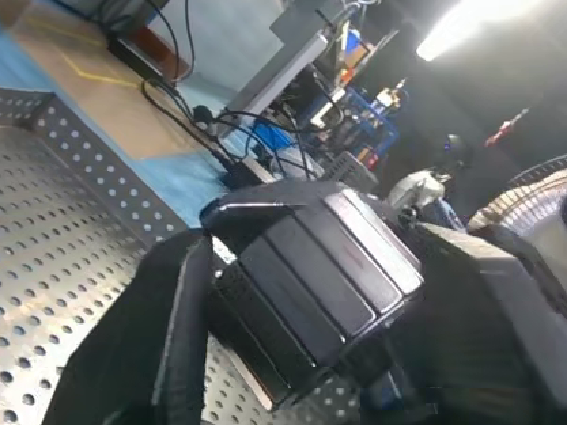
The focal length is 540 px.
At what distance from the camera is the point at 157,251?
0.088 metres

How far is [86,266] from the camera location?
34.6cm

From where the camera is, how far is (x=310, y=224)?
10.0cm

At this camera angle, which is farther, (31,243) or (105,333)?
(31,243)

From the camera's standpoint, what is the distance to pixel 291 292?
9.4cm

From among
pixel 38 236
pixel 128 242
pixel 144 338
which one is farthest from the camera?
pixel 128 242

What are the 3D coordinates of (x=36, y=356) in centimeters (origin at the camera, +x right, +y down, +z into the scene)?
(-12.0, 7.0, 25.1)

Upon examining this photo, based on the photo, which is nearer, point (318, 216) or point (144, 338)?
point (144, 338)

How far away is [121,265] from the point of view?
1.256 feet

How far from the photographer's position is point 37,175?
38.6 cm

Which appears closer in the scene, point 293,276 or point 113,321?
point 113,321

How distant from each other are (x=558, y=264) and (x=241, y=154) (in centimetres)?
95.8

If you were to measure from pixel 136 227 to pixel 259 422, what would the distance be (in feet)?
0.607

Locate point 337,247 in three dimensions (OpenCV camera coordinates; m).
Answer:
(0.010, 0.006, 0.099)

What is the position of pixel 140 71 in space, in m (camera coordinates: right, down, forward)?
(-0.268, -0.265, 0.973)

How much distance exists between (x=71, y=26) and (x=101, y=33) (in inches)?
5.65

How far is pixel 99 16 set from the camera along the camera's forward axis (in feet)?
3.295

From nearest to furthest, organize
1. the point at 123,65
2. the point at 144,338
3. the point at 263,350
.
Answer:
the point at 144,338
the point at 263,350
the point at 123,65

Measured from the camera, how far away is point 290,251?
97 mm

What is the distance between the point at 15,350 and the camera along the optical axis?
243 mm

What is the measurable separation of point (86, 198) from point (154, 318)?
376 mm

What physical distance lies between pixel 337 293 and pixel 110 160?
39.1cm

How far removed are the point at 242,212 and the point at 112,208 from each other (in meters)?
0.358
